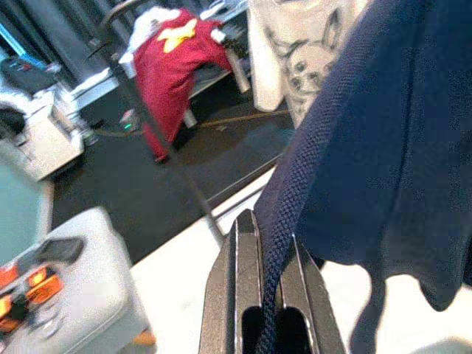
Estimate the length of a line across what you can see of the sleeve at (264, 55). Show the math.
Real span ≈ 7.1 cm
Edge pixels: (250, 57), (274, 55)
Apparent span = √((274 − 250)² + (57 − 55)²) = 24 px
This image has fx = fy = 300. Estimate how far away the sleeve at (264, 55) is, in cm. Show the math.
Distance = focal length × real span ÷ apparent span = 300 × 7.1 ÷ 24 = 88.8 cm
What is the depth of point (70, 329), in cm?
78.4
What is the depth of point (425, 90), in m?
0.125
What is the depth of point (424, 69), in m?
0.120
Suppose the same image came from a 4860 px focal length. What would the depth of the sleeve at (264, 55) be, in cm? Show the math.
Distance = focal length × real span ÷ apparent span = 4860 × 7.1 ÷ 24 = 1437.8 cm
